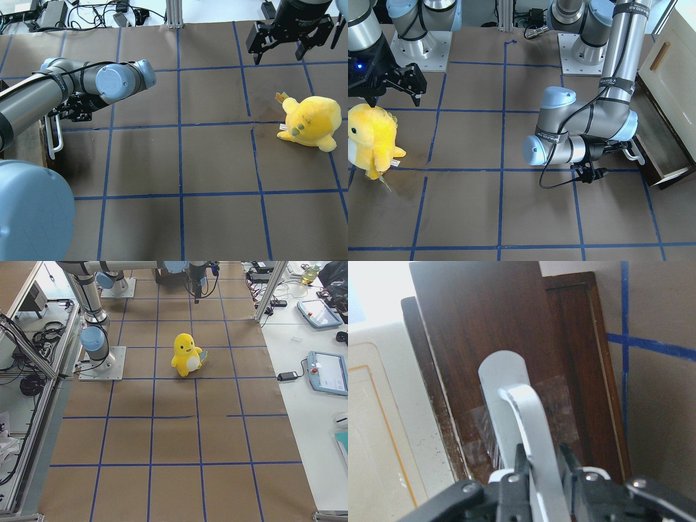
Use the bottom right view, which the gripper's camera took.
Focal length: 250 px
Between the white bar handle at pixel (533, 419) and the point at (465, 424), the distance is 5.4 cm.
The camera's distance to the white bar handle at pixel (533, 419) comes out to 13.3 cm.
The z-distance from the camera to the point at (586, 490) is 9.8 cm.
The vector from the point at (683, 381) to the point at (586, 490) has a length of 16.2 cm.
